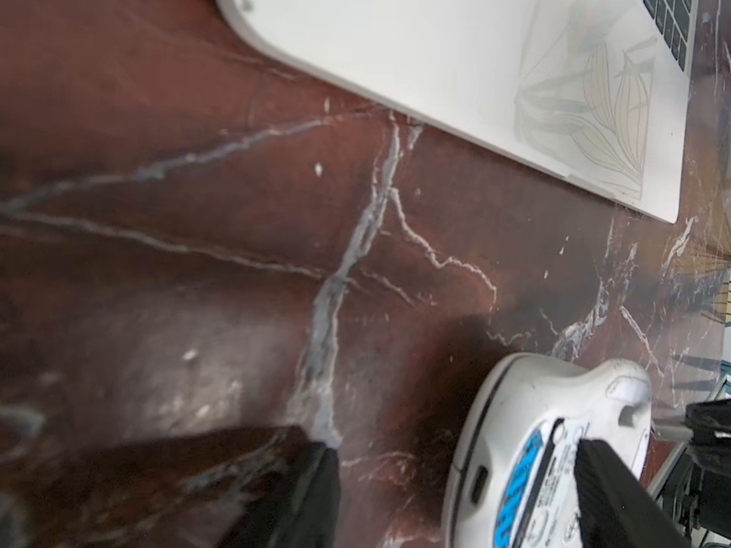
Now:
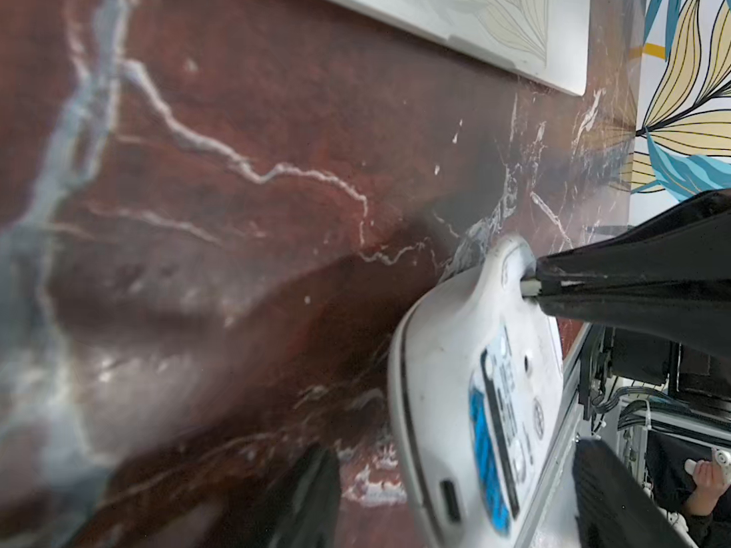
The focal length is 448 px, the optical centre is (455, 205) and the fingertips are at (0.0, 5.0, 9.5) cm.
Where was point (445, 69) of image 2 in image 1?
[559, 196]
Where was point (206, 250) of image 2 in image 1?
[405, 307]
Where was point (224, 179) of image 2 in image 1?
[421, 262]
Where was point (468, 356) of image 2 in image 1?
[545, 407]
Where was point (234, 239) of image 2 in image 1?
[420, 303]
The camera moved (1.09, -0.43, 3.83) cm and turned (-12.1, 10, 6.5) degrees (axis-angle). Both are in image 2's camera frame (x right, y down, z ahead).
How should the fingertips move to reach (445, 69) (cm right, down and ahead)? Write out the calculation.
In image 1: (559, 196)
Lens distortion: small
Corrected for the turn = (559, 196) rotated by (12.1, -10, -6.5) degrees = (474, 93)
Disparity in x = 474 - 445 = 29 px
Pixels from centre = 474 - 455 = 19 px
Depth = (focal length * move right - pixels from centre * move ahead) / disparity = (448 * 1.09 - 19 * 3.83) / 29 = (488.32 - 72.77) / 29 = 415.55 / 29 = 14.3 cm
Right of the camera: about -0.3 cm
Down from the camera: about -4.1 cm
From the fingertips = (right, down, depth) - fingertips = (-0.3, -4.1, 14.3) - (0.0, 5.0, 9.5) = (-0.3, -9.1, 4.8) cm
Would the fingertips close on that exact spot? no
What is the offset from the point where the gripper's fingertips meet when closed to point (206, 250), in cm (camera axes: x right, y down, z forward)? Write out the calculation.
In image 1: (405, 307)
Lens distortion: small
Corrected for the turn = (405, 307) rotated by (12.1, -10, -6.5) degrees = (333, 222)
Disparity in x = 333 - 206 = 127 px
Pixels from centre = 333 - 455 = -122 px
Depth = (focal length * move right - pixels from centre * move ahead) / disparity = (448 * 1.09 - (-122) * 3.83) / 127 = (488.32 - (-467.26)) / 127 = 955.58 / 127 = 7.5 cm
Right of the camera = (x - centre x) * depth / focal length = (206 - 455) * 7.5 / 448 = -4.2 cm
Down from the camera = (y - centre y) * depth / focal length = (250 - 205) * 7.5 / 448 = 0.8 cm
From the fingertips = (right, down, depth) - fingertips = (-4.2, 0.8, 7.5) - (0.0, 5.0, 9.5) = (-4.2, -4.2, -2.0) cm
Would the fingertips close on that exact spot? no
